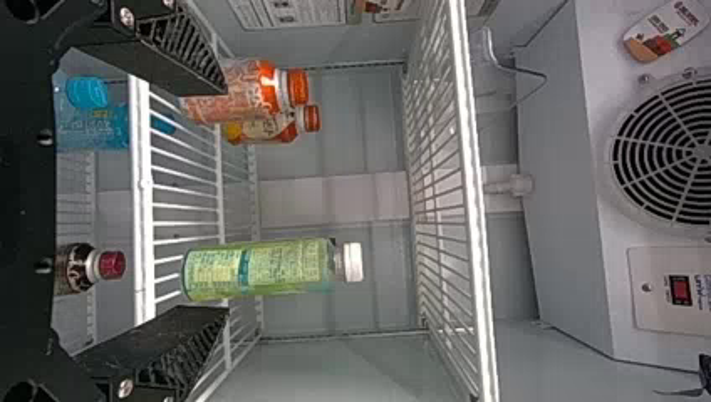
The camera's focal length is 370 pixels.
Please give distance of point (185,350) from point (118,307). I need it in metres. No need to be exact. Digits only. 0.62
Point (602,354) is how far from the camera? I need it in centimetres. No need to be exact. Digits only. 46
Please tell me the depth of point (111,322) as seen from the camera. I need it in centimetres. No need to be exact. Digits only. 63
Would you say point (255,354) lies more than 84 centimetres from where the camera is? No.
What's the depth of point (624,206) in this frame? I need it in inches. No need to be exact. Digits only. 17
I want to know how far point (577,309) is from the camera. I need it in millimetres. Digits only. 504
